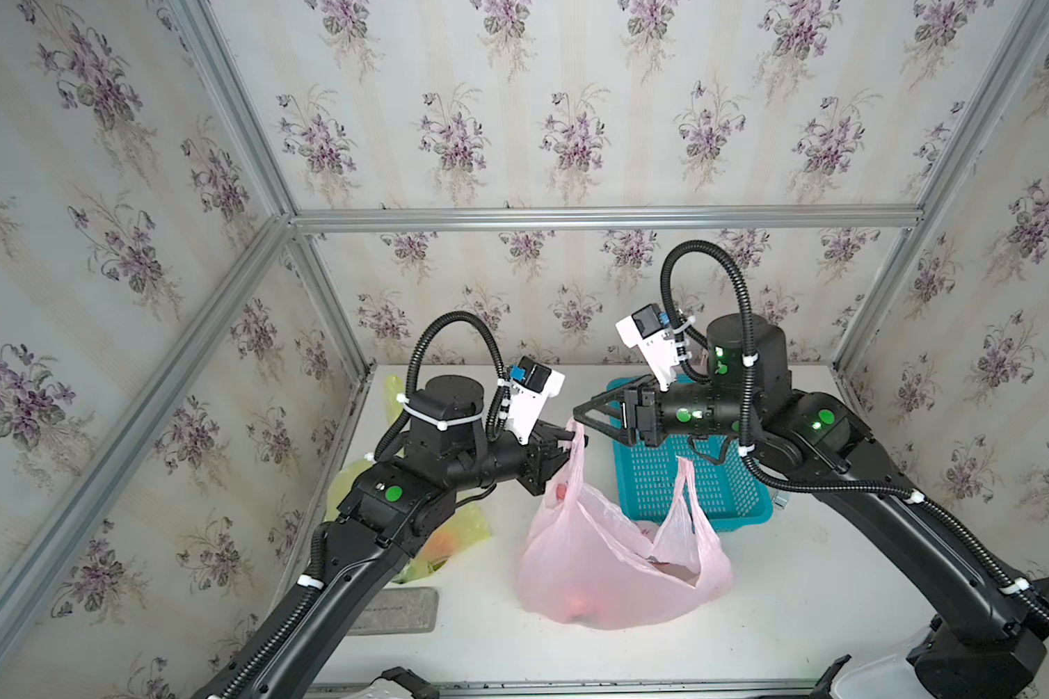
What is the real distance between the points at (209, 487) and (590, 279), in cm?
77.9
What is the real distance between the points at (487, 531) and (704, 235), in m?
0.72
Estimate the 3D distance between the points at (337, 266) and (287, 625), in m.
0.86
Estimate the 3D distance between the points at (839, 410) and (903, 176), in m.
0.72
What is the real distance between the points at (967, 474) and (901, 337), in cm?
32.3
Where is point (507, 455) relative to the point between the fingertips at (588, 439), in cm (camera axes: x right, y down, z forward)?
-8.8, 1.3, -9.1
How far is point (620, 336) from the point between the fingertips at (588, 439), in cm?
15.5
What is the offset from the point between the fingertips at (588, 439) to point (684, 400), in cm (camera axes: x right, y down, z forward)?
10.1, -4.7, -11.3
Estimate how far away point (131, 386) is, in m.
0.65
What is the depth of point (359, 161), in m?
0.90
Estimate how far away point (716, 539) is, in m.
0.58
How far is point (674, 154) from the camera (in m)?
0.91
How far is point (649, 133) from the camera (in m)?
0.88
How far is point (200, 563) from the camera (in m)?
0.76
